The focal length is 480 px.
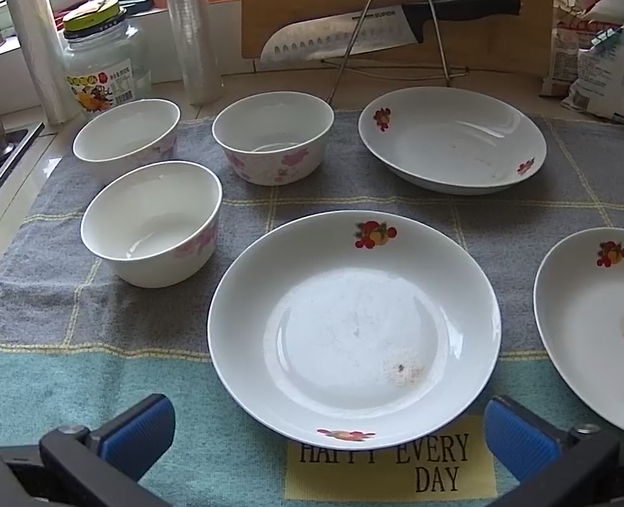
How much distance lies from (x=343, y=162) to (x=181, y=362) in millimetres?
242

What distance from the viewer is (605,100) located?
479mm

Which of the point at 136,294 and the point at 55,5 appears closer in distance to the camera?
the point at 136,294

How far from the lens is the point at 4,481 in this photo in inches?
2.60

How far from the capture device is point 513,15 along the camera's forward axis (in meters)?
0.446

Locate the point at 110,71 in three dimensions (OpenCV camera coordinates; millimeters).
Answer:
(-237, -216, 495)

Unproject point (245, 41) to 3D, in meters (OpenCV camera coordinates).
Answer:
(-0.078, -0.245, 0.507)

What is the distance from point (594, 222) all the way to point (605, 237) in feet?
0.192

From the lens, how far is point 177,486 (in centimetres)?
24.3

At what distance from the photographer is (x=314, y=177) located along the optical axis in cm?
43.2

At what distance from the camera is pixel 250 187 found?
429 millimetres

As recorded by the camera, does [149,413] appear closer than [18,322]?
Yes

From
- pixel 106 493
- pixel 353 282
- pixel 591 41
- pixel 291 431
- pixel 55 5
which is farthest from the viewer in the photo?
pixel 55 5

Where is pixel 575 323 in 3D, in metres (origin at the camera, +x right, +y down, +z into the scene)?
(0.185, 0.047, 0.295)

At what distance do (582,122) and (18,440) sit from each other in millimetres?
641

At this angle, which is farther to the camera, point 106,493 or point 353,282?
point 353,282

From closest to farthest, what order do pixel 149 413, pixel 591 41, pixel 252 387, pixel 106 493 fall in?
pixel 106 493, pixel 149 413, pixel 252 387, pixel 591 41

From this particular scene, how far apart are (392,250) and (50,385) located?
0.881ft

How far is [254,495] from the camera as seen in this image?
0.239 metres

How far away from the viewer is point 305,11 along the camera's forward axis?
48.4 centimetres

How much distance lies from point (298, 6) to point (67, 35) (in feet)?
0.907

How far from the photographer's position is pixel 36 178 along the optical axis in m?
0.487

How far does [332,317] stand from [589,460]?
9.66 inches
